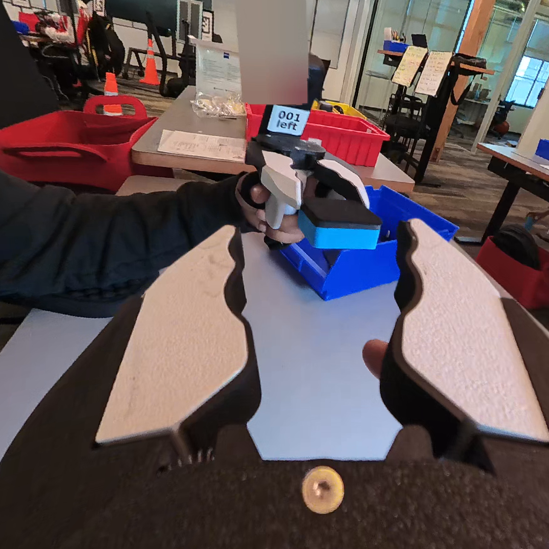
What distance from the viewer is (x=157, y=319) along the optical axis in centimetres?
9.0

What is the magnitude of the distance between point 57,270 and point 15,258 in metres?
0.037

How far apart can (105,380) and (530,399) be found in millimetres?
83

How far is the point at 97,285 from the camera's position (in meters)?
0.444

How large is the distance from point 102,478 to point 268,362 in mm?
378

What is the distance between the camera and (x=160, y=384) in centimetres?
7.5

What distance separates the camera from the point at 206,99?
1.294 metres

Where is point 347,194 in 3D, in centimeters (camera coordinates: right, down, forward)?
(6.4, -7.1, 28.3)

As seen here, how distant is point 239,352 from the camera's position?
78 millimetres

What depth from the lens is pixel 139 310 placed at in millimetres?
93

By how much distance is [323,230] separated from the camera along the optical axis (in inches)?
8.79

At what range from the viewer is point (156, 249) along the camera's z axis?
0.425m

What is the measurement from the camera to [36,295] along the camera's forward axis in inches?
17.16

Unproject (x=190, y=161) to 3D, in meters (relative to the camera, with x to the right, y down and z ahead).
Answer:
(-0.197, -0.282, 0.856)

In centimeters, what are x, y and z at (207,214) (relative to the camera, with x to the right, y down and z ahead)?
(-7.4, -7.4, 41.4)
